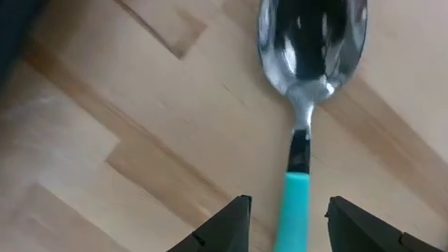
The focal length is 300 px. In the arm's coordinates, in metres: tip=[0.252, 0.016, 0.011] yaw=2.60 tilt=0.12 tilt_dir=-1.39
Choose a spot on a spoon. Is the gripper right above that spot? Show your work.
Spoon: pixel (309, 63)
Going straight down, the gripper lands at: (296, 193)
Gap right in the image: about 0.004 m
Gap up in the image: about 0.054 m
Image right, in the arm's axes = (cos(yaw), sin(yaw)) = (cos(2.60), sin(2.60)) = (-0.857, 0.516)
Image up, in the arm's axes = (-sin(yaw), cos(yaw)) = (-0.516, -0.857)
Move = gap right * image right + gap up * image up = 0.004 * (-0.857, 0.516) + 0.054 * (-0.516, -0.857) = (-0.031, -0.044) m
Target = tip + move = (0.252, 0.016) + (-0.031, -0.044) = (0.221, -0.028) m
Distance to move = sqrt((-0.031)^2 + (-0.044)^2) = 0.054 m
Lined up (within 0.02 m)? 0.054 >= 0.02, so no
